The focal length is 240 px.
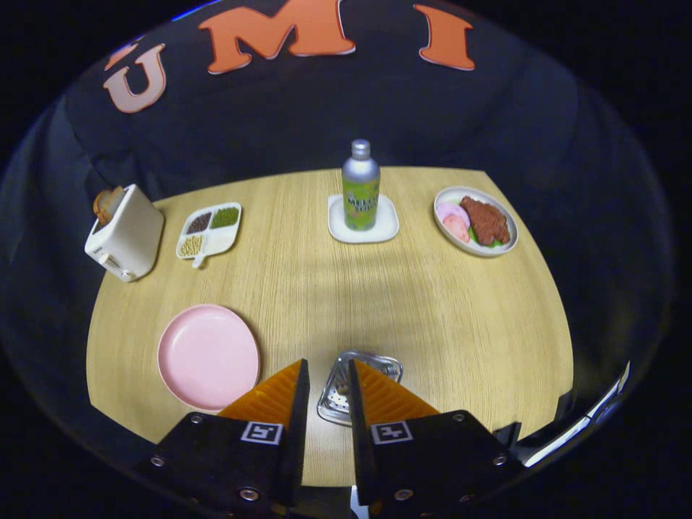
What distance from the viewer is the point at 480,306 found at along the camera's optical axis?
34.8cm

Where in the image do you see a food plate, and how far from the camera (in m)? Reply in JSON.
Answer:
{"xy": [476, 221], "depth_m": 0.422}

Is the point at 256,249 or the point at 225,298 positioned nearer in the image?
the point at 225,298

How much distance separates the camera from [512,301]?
1.131 feet

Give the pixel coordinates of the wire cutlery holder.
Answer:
(336, 397)

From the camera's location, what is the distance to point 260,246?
1.484 feet

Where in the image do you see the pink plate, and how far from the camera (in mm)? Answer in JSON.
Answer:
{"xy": [208, 356], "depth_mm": 309}

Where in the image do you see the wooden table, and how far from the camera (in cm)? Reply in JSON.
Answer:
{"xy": [439, 309], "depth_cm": 35.3}

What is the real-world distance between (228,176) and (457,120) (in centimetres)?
72.0

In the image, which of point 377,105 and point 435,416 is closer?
point 435,416

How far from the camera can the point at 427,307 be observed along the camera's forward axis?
0.358 m

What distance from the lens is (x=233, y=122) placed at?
488 millimetres

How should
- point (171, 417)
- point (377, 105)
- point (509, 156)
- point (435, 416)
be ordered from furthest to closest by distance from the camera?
point (509, 156) → point (377, 105) → point (171, 417) → point (435, 416)

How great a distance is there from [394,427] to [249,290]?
379 mm

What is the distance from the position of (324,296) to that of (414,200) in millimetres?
321

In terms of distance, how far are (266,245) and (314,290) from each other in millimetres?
155

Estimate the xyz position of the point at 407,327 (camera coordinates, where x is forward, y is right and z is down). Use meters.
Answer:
(0.340, 0.096, 0.118)

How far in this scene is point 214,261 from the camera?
0.434 meters

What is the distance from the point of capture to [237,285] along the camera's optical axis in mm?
399

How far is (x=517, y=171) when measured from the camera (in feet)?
1.881

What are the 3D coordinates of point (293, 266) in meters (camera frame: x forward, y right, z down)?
(0.420, -0.096, 0.014)
